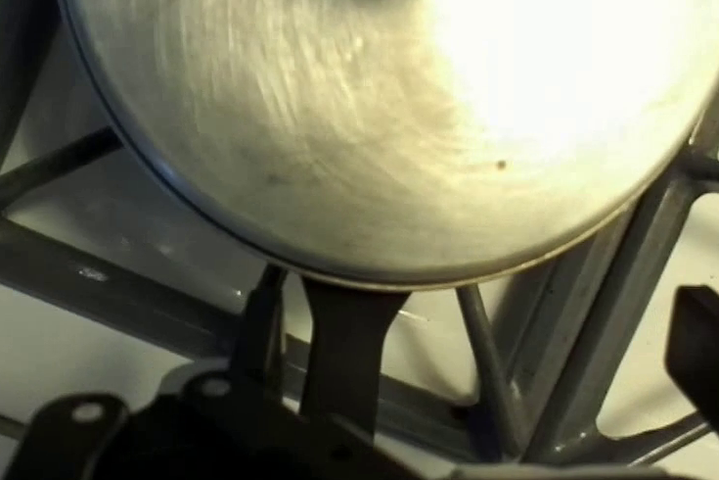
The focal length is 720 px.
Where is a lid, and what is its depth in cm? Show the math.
Pixel: (408, 93)
Endpoints: (93, 77), (717, 77)
Size in pixels = 717 - 93 = 624 px
True size ≈ 13.8 cm
Depth = focal length × true size / size in pixels = 720 × 13.8 / 624 = 15.9 cm
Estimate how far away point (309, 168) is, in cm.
15.6
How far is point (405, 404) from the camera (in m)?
0.269
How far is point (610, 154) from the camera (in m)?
0.161
